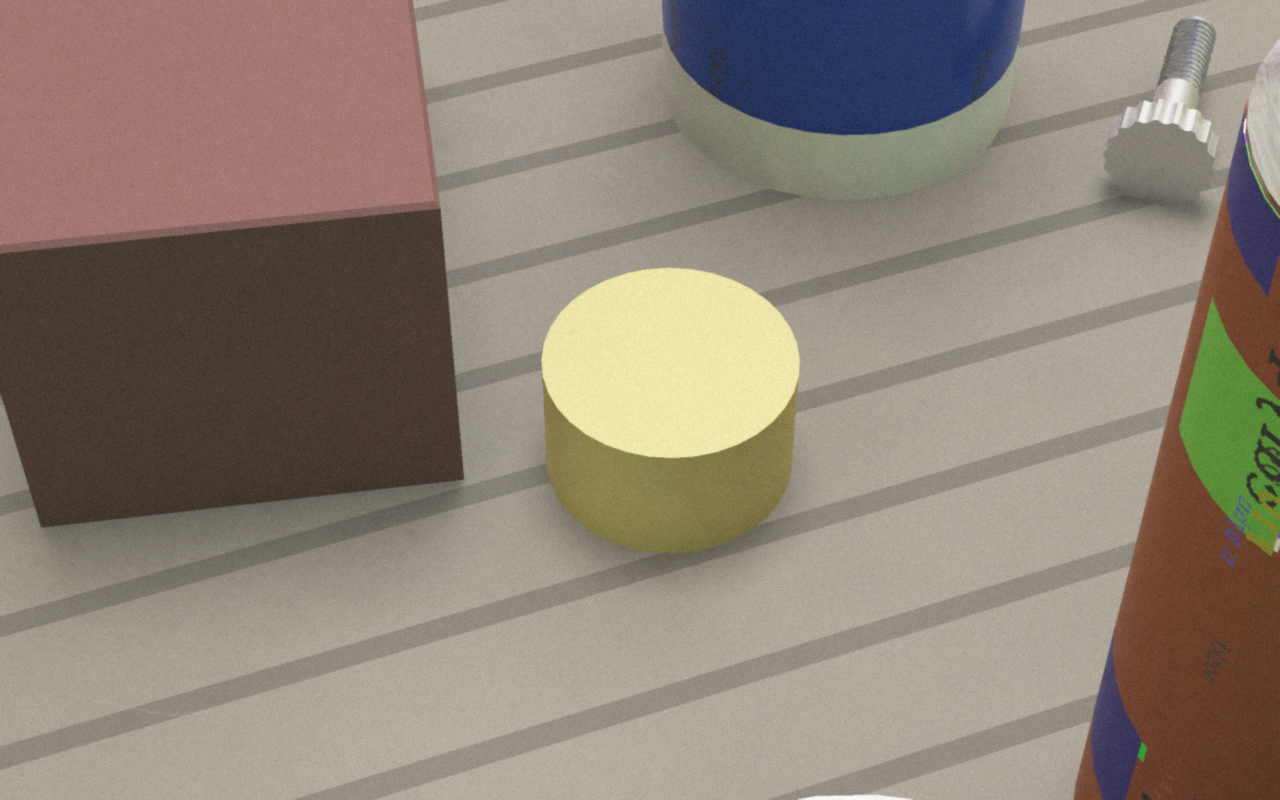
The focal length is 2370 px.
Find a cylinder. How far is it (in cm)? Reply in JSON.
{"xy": [669, 409], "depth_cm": 35.0}
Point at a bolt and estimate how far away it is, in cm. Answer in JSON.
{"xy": [1169, 128], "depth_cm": 39.8}
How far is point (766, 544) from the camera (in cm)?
36.1
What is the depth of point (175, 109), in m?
0.338
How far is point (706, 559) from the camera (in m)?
0.360
